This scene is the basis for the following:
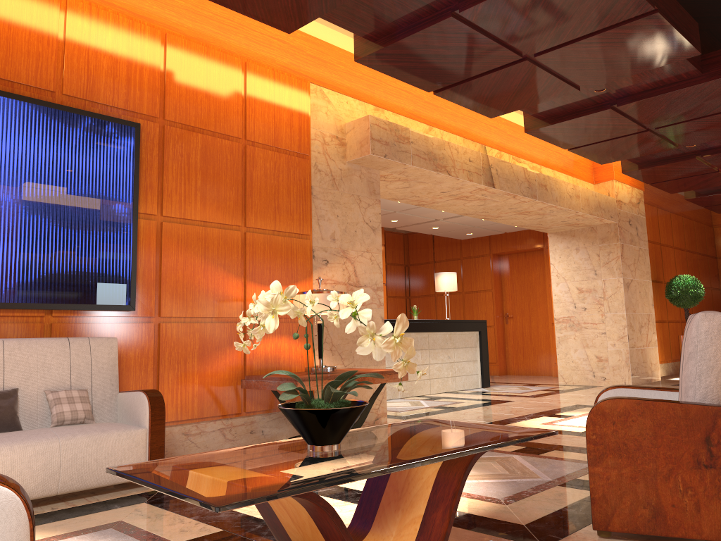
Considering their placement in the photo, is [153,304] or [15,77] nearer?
[15,77]

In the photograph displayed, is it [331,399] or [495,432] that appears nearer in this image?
[331,399]

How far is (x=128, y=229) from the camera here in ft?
15.4

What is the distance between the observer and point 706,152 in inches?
344

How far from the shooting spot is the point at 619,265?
34.9ft

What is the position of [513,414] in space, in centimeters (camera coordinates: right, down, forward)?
(171, 189, 697)

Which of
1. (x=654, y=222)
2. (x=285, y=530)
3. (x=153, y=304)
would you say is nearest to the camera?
(x=285, y=530)

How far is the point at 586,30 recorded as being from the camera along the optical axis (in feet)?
16.4

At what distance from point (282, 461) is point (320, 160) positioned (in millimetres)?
4580

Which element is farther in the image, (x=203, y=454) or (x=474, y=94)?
(x=474, y=94)

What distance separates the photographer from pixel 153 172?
495 centimetres

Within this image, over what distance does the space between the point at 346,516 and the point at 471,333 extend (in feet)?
25.1

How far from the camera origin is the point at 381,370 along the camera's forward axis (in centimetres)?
535

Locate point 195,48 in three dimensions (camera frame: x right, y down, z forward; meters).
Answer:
(-1.42, -1.70, 5.37)

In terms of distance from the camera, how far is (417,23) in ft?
16.3

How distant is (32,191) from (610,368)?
30.8 ft

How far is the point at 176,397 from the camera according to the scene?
4856 mm

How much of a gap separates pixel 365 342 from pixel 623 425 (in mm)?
1348

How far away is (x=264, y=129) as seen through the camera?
229 inches

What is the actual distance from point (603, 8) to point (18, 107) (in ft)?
14.0

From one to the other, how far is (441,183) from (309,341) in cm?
284

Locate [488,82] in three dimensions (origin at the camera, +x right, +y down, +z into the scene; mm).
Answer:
(1234, -1563, 5994)

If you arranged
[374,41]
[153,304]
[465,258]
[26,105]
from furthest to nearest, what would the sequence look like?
[465,258] > [374,41] > [153,304] > [26,105]
